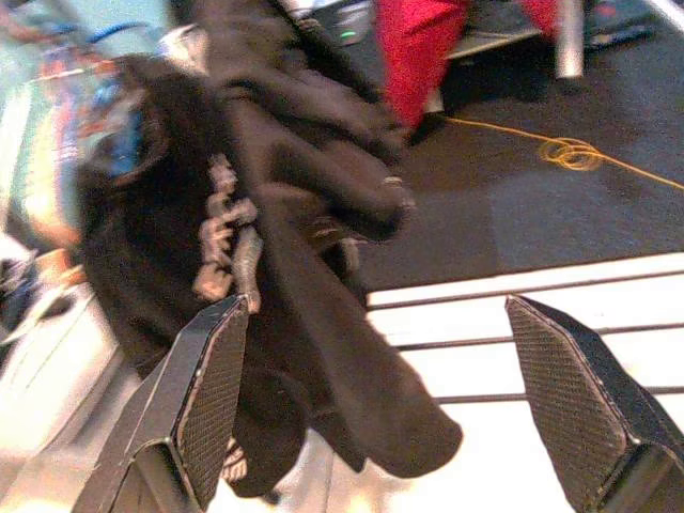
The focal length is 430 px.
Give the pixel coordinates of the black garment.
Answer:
[267,267]

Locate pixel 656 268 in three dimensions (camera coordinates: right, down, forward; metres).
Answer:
(0.637, 0.040, 0.861)

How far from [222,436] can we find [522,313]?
74 mm

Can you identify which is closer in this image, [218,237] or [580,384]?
[580,384]

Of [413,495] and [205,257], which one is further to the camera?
[413,495]

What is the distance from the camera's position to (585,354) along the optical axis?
8.2cm

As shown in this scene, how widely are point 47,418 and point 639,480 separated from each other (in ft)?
2.86

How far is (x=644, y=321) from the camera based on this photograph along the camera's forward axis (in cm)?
80.3

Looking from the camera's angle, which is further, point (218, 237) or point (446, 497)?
point (446, 497)

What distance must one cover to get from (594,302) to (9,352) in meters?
1.14

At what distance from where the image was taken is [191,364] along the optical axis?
0.264ft

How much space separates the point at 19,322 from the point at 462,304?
90.8 centimetres

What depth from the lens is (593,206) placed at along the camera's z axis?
1014 mm

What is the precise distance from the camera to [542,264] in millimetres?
966

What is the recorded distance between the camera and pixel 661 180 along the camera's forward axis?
989 mm

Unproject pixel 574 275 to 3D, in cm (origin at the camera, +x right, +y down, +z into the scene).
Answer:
(50.2, 5.6, 91.9)

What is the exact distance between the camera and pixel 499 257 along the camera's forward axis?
1.02 m

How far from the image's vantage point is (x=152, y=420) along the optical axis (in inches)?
2.71
